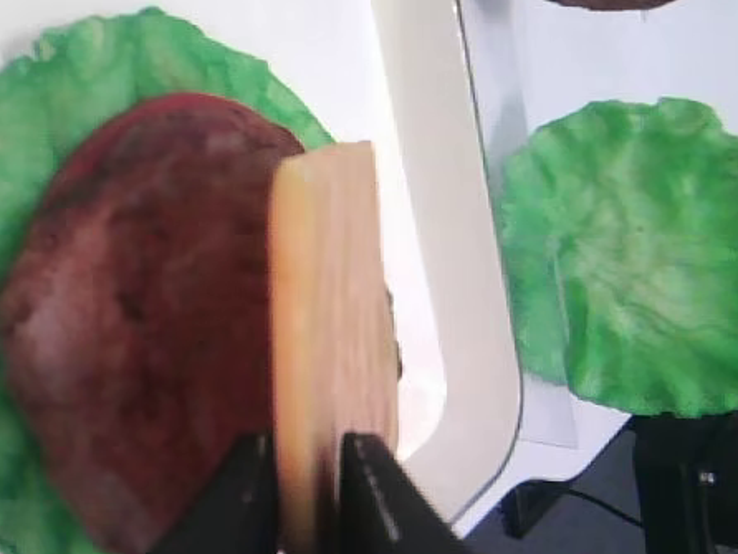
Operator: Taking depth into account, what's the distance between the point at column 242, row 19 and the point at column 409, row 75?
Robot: 6.0 cm
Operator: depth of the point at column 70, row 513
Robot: 13.4 cm
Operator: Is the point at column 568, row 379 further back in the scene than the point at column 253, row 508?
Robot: yes
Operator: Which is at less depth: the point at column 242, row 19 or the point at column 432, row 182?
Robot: the point at column 242, row 19
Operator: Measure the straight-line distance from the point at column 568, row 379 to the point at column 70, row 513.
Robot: 21.9 cm
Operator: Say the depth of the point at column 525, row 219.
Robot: 29.1 cm
